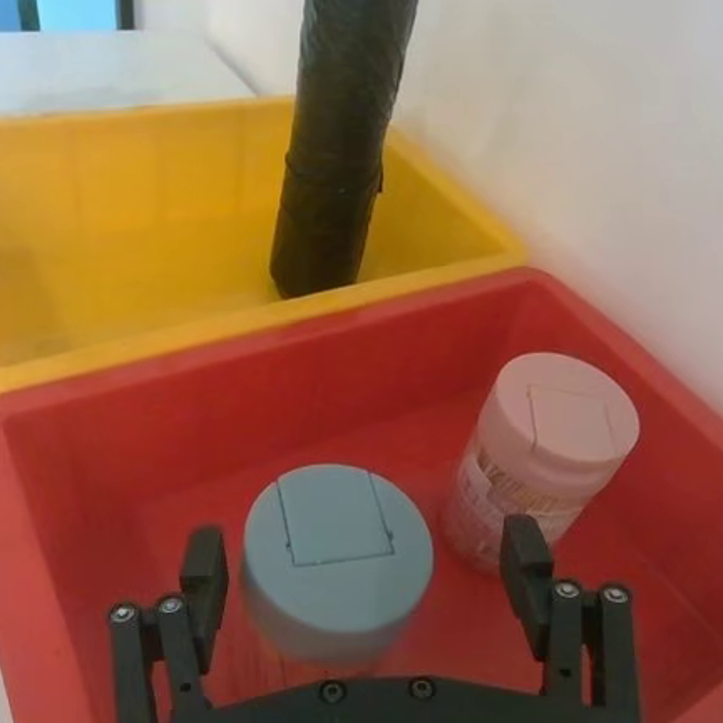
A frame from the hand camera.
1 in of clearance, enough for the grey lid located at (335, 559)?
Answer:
No.
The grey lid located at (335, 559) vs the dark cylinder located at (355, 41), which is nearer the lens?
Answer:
grey lid
